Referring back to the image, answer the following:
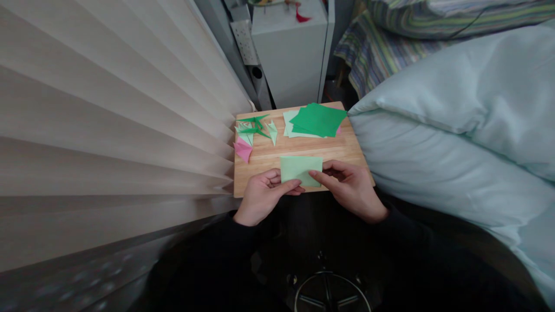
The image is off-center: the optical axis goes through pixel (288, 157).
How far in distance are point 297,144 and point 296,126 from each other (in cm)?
9.3

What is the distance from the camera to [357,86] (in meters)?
0.678

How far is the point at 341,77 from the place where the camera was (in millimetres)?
1001

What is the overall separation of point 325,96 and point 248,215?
109.4cm

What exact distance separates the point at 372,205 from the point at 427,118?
303 millimetres

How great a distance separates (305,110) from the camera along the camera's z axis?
1.663ft

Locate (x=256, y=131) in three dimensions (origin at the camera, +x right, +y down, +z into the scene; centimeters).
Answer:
(-10.8, -12.0, 47.0)

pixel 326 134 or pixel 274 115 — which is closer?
pixel 326 134

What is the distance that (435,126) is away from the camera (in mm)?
309

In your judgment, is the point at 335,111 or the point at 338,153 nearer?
the point at 338,153

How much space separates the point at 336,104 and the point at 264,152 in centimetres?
35.0

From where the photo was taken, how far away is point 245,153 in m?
0.445

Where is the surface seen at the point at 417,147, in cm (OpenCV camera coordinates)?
(30.7, -3.3, 32.6)

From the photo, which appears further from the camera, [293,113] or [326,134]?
[293,113]

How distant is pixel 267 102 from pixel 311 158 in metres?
0.722

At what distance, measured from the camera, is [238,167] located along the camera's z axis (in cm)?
43.8

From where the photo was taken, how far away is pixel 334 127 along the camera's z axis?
462 mm

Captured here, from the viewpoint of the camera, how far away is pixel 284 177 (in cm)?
24.9

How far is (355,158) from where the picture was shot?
0.410 metres

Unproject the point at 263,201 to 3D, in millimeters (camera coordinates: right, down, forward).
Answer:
(-38, 90, 214)

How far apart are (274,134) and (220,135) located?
169 millimetres

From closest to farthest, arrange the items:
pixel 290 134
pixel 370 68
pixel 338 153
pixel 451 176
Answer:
pixel 451 176 < pixel 338 153 < pixel 290 134 < pixel 370 68

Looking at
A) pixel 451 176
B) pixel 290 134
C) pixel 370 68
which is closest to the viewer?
pixel 451 176
